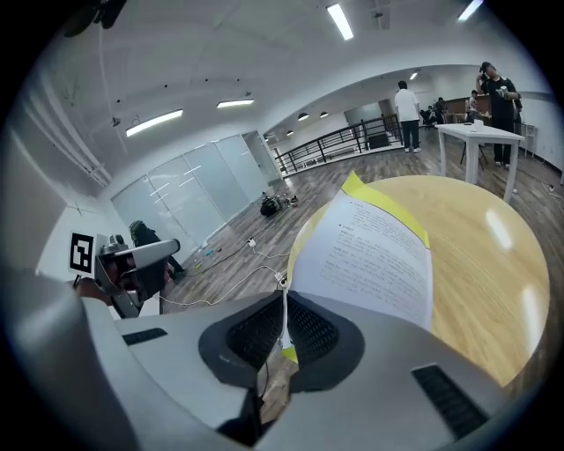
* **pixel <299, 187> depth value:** 137.0 in
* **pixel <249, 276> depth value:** 57.7 in
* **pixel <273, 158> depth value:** 204.2 in
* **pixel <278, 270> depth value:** 52.8 in
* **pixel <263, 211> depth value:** 103.7 in
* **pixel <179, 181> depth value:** 113.2 in
